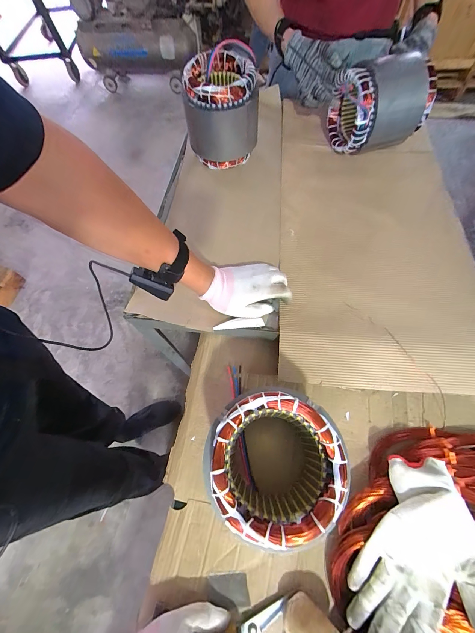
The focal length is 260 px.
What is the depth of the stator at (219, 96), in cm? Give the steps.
Opposite edges: (224, 40), (223, 169)
Real span ≈ 27.8 cm
Span in pixels = √((224 − 223)² + (169 − 40)²) = 129 px
Distance from the camera = focal length × real span ÷ span in pixels = 260 × 27.8 ÷ 129 = 56.0 cm
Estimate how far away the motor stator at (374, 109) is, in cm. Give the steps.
Opposite edges: (329, 103), (433, 103)
Real span ≈ 22.5 cm
Span in pixels = 433 − 329 = 104 px
Distance from the camera = focal length × real span ÷ span in pixels = 260 × 22.5 ÷ 104 = 56.2 cm
